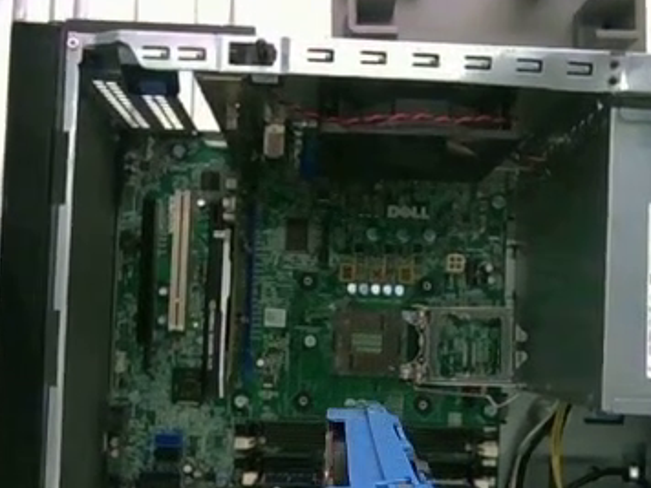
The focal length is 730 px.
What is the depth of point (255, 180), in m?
0.458
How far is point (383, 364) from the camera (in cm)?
45.5
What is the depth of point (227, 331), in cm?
38.4
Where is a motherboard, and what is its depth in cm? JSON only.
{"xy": [286, 291], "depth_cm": 45.7}
